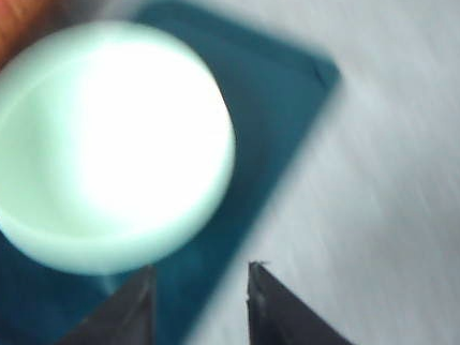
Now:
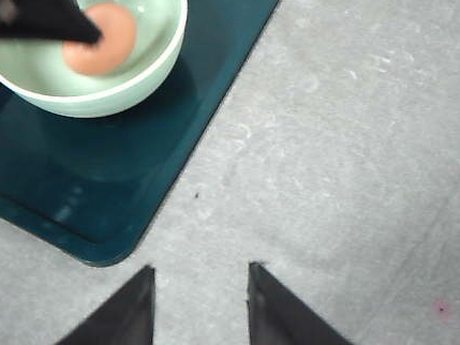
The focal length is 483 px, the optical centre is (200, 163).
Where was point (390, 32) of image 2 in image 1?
out of view
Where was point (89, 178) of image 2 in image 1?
hidden
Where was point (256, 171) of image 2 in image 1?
hidden
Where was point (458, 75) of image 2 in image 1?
out of view
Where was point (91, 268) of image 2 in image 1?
out of view
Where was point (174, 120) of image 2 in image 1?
[204, 240]
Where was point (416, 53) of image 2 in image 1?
out of view
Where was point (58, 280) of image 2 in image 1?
out of view
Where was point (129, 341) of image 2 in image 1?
on the gripper
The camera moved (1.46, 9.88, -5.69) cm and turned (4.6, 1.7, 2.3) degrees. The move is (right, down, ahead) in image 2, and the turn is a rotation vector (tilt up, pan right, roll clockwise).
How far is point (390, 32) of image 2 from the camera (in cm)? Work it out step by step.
Same point in image 1: out of view, so can't triangulate
Depth by eye ~ 36.5 cm
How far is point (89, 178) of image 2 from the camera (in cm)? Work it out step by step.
Same point in image 1: hidden, so can't triangulate
Depth by eye ~ 32.4 cm
